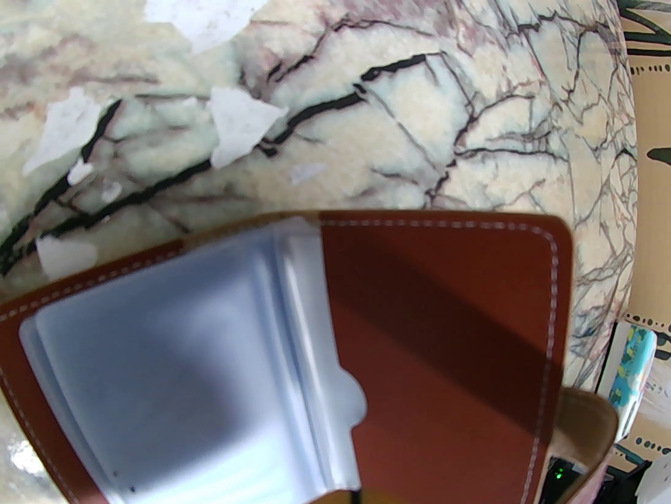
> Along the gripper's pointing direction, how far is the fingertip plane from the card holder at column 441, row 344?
0.5 inches or so.
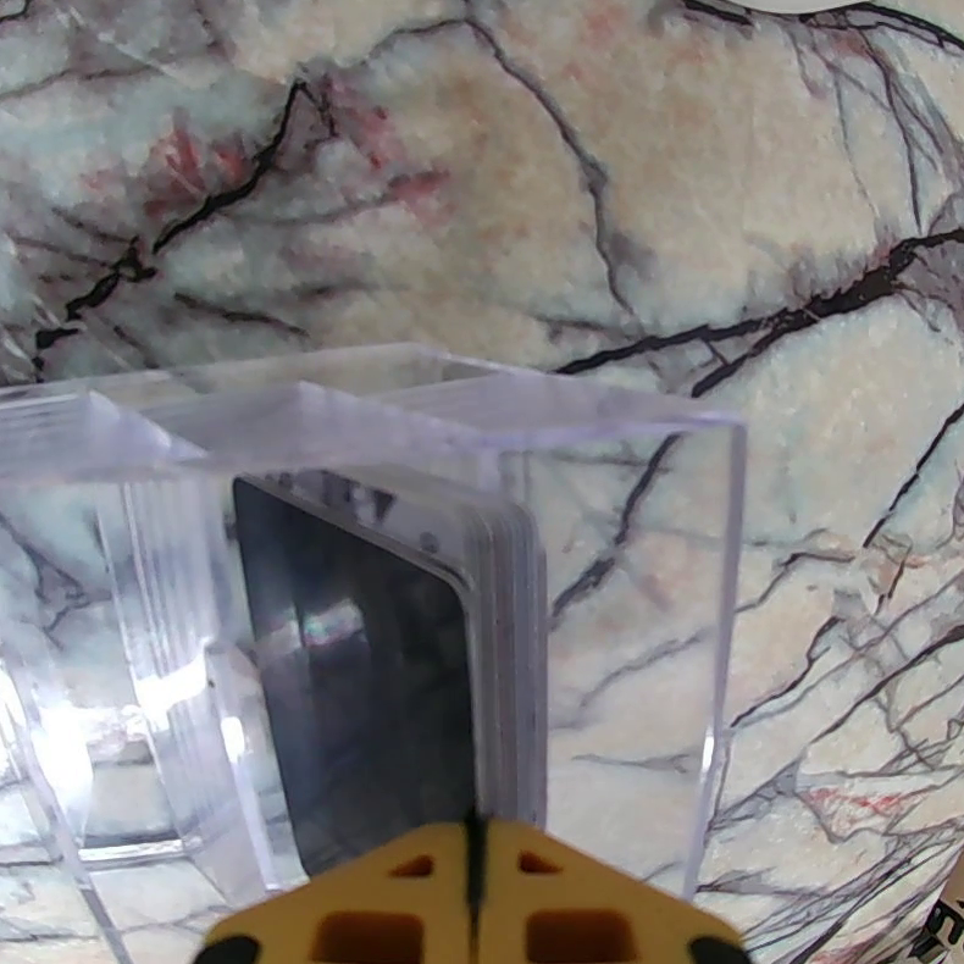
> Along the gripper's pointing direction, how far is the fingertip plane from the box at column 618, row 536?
3.3 inches or so.
